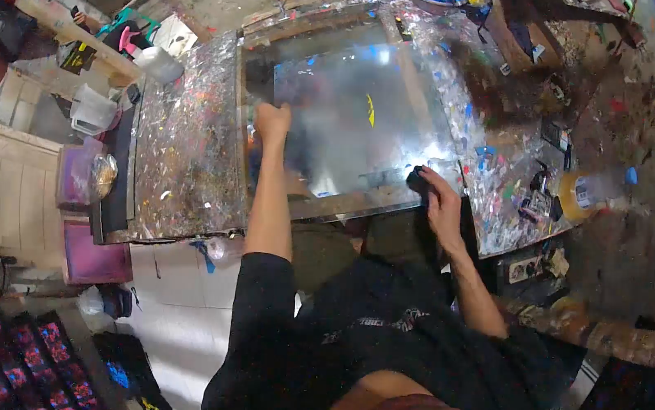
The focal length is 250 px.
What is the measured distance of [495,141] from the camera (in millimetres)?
460

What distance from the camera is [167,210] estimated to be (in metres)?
0.59

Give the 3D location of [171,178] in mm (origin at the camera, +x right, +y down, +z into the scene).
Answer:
(-432, -68, 601)

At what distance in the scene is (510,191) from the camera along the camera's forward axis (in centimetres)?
44.0

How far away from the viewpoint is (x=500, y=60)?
0.46 metres

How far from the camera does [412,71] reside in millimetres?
506

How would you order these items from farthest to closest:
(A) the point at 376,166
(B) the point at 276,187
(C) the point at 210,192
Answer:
(C) the point at 210,192
(A) the point at 376,166
(B) the point at 276,187

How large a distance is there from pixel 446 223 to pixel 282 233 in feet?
0.92

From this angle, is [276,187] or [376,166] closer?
[276,187]

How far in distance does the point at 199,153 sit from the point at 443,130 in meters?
0.59

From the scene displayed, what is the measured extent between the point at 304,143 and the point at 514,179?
1.584 feet

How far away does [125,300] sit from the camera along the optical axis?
1.19 metres

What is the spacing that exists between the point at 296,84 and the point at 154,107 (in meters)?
0.50

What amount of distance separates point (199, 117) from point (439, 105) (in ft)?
2.01

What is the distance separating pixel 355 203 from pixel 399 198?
0.09 metres

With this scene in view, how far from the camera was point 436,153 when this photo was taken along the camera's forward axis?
0.49 metres

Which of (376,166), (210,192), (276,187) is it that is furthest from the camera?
(210,192)

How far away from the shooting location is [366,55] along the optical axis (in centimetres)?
53.0

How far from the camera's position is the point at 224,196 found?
561 mm

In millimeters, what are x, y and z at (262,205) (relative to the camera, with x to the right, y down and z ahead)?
(-105, 2, 397)

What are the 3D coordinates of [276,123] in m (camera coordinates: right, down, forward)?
(-0.095, -0.151, 0.447)
